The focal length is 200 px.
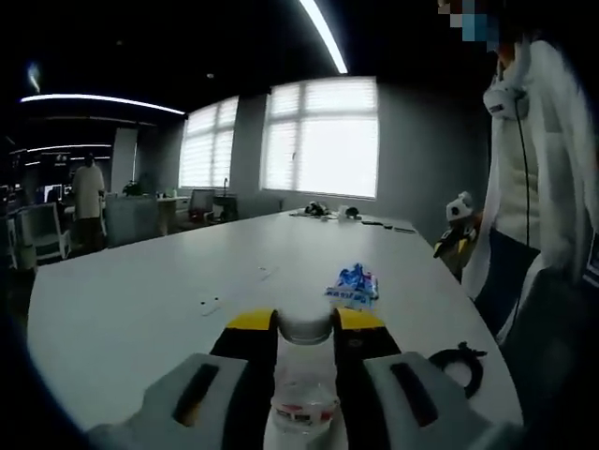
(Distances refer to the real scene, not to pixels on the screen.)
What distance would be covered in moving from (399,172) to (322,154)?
1.061 meters

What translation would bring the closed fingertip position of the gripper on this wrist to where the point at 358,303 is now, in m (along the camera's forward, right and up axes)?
(0.272, 0.118, -0.125)

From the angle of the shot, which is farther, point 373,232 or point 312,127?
point 312,127

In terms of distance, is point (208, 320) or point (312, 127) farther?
point (312, 127)

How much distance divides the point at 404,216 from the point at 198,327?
8.052ft

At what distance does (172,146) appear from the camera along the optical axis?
3865 mm

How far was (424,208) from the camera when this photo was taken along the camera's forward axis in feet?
7.040

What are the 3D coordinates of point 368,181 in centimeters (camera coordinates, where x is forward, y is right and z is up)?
(242.5, 80.4, 53.1)

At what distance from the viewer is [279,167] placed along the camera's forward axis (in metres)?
2.871

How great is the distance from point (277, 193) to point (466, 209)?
2.683m

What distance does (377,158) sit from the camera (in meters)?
2.316

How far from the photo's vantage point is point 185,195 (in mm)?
3767

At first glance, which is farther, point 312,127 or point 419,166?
point 312,127

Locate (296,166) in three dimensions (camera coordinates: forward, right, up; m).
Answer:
(2.766, -0.139, 0.808)

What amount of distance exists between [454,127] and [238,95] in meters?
3.552

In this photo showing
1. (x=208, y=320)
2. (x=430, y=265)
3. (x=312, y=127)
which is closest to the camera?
(x=208, y=320)

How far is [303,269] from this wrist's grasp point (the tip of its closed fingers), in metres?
0.503

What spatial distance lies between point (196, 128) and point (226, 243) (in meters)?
4.033

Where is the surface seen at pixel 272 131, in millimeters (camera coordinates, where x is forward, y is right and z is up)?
(2834, -517, 1419)

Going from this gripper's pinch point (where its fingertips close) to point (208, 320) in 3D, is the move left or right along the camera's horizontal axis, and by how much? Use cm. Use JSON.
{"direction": "left", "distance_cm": 18.9}

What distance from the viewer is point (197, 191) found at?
9.229 feet

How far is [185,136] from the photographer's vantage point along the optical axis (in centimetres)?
368.5

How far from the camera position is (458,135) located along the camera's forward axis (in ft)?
5.938

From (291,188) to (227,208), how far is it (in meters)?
1.049

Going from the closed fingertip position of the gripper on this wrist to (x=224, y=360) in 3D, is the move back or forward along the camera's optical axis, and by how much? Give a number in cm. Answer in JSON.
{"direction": "back", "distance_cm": 6.9}

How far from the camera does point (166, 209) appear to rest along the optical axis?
2.703 meters

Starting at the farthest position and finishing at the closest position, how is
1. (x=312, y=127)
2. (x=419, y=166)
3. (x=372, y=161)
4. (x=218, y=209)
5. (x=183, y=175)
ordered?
(x=183, y=175) > (x=218, y=209) > (x=312, y=127) > (x=372, y=161) > (x=419, y=166)
